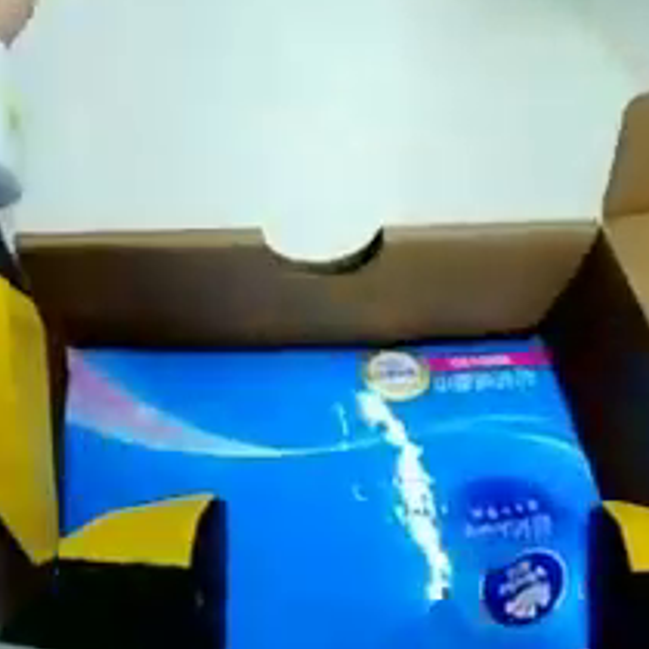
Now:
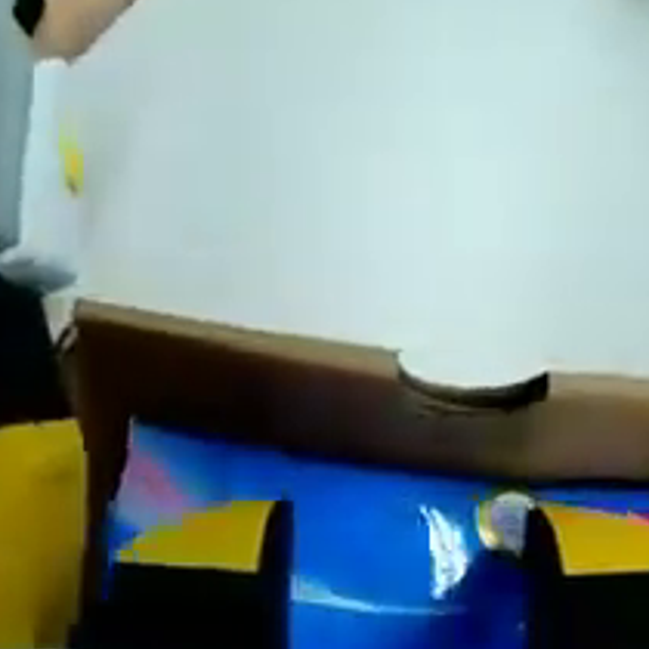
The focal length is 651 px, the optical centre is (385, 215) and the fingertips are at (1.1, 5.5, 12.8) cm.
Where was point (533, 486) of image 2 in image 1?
[411, 344]
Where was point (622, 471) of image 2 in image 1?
[485, 321]
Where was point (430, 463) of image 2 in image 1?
[318, 335]
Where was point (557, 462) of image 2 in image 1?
[420, 314]
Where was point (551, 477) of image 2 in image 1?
[425, 334]
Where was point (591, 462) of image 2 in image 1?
[449, 310]
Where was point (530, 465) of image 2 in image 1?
[400, 321]
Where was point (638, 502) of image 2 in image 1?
[505, 349]
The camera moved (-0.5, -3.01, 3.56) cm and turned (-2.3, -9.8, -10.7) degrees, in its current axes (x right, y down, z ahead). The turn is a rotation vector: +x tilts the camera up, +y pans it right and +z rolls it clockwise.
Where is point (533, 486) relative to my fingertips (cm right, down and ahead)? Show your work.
In image 1: (411, 344)
Lens distortion: too large to triangulate
Depth ≈ 13.9 cm
Right of the camera ≈ 3.4 cm
Down from the camera ≈ 6.3 cm
Offset = (right, down, depth) - fingertips = (3.4, 6.3, 13.9) - (1.1, 5.5, 12.8) = (2.3, 0.8, 1.1) cm
Would the fingertips close on that exact spot? maybe
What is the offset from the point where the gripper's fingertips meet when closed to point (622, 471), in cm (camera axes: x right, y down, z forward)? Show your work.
In image 1: (485, 321)
Lens distortion: too large to triangulate
Depth ≈ 14.0 cm
Right of the camera ≈ 5.7 cm
Down from the camera ≈ 6.1 cm
Offset = (right, down, depth) - fingertips = (5.7, 6.1, 14.0) - (1.1, 5.5, 12.8) = (4.6, 0.6, 1.2) cm
Would the fingertips close on that exact spot? maybe
